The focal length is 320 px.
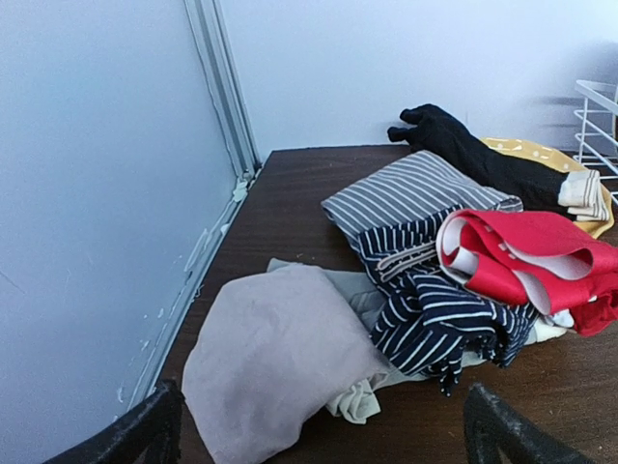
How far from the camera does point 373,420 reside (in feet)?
0.56

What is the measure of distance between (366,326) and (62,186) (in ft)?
0.77

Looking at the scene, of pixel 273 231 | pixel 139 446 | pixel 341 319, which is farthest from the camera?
pixel 273 231

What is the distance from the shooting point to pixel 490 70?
33.9 centimetres

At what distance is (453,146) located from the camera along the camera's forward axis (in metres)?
0.30

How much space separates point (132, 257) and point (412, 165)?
26.6cm

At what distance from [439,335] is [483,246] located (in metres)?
0.06

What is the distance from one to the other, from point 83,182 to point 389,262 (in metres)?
0.24

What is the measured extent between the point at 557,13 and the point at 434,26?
17.5 centimetres

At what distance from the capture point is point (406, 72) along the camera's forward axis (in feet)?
1.20

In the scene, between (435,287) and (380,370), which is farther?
(380,370)

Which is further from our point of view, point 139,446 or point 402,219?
point 402,219

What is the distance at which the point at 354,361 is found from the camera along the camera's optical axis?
0.16 meters

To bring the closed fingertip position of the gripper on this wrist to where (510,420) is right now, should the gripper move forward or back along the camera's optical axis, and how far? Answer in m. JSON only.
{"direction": "back", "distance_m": 0.027}

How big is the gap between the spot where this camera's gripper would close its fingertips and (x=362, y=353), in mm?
75

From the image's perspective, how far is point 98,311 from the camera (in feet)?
0.71

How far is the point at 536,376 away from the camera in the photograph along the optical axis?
0.17 meters

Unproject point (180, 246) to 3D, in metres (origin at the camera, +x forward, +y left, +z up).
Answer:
(0.334, 0.151, -0.005)

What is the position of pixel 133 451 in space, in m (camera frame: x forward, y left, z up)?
(0.063, 0.048, -0.055)

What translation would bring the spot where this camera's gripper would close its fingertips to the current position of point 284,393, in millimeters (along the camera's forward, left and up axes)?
(71, 20, -32)

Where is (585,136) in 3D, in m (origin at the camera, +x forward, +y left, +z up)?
(0.337, -0.379, 0.148)

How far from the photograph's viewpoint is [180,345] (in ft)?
0.75

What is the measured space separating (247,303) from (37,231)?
0.16 meters

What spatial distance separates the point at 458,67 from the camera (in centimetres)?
34.7

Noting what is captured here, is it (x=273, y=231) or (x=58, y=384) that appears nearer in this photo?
(x=58, y=384)

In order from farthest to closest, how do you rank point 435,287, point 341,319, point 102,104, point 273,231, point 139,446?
point 273,231 > point 102,104 > point 341,319 > point 435,287 > point 139,446

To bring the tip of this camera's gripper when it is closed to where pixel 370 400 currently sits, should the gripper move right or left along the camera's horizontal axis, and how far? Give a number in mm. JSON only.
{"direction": "right", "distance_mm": 28}
